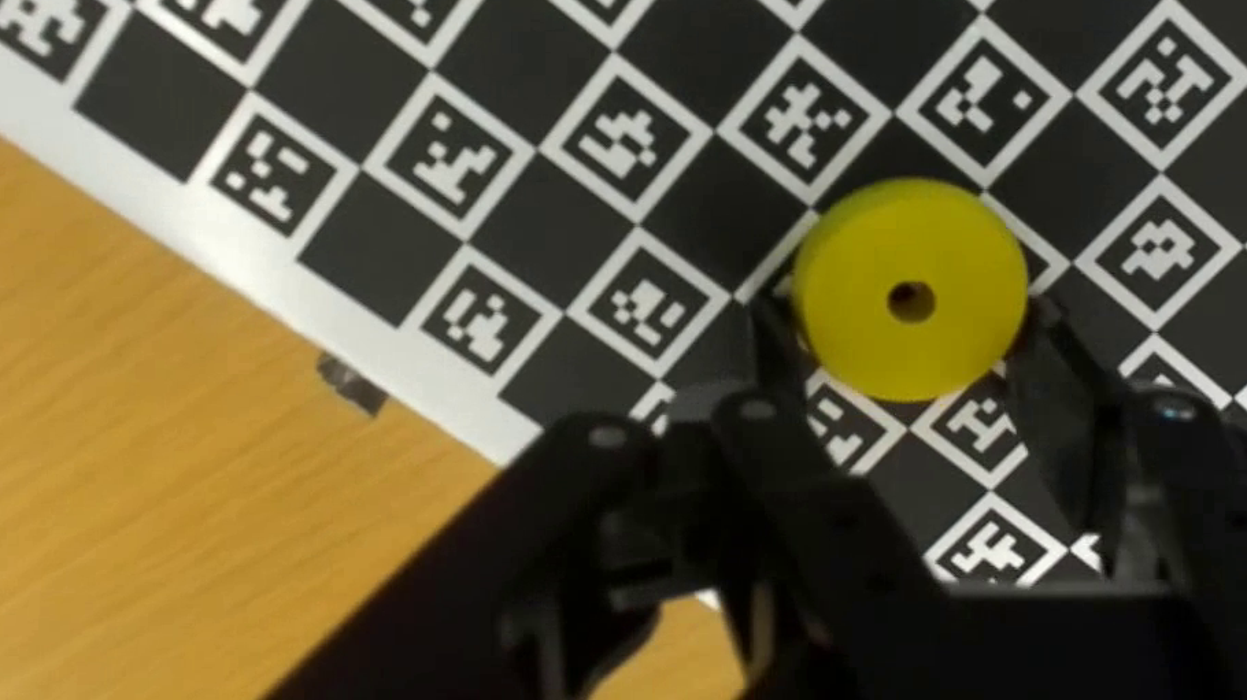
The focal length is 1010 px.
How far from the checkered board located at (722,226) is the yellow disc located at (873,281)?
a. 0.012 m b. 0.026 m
b. 0.026 m
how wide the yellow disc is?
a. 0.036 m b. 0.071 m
a. 0.036 m
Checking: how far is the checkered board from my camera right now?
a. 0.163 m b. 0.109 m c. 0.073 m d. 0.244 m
a. 0.163 m
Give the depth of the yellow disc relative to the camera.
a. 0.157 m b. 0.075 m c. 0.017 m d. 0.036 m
a. 0.157 m
